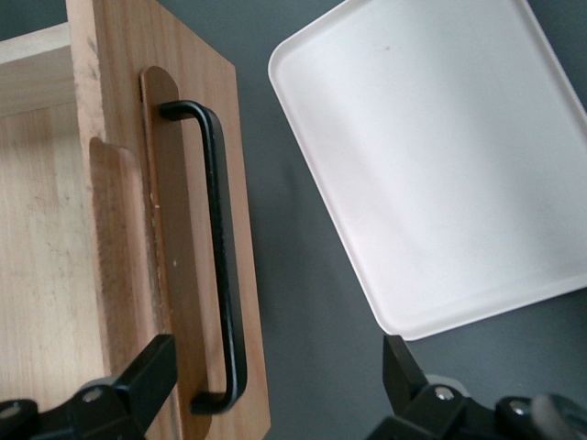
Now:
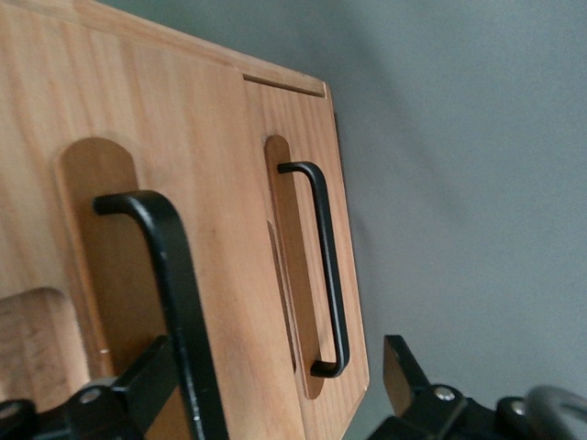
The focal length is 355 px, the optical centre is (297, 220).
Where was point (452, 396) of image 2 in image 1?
on the gripper
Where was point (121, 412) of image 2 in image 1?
on the gripper
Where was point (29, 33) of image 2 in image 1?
out of view
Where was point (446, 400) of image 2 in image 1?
on the gripper
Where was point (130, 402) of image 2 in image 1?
on the gripper
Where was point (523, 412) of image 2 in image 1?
on the gripper
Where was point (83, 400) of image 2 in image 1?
on the gripper
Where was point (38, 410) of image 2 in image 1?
on the gripper
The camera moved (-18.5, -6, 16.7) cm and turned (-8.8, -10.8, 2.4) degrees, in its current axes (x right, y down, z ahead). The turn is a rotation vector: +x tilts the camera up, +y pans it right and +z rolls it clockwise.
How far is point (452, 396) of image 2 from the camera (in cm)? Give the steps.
Match in image 1: it moves with the camera, so can't triangulate
Depth ≈ 9.2 cm
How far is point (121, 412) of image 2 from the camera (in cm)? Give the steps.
Match in image 1: it moves with the camera, so can't triangulate
Depth ≈ 8.3 cm
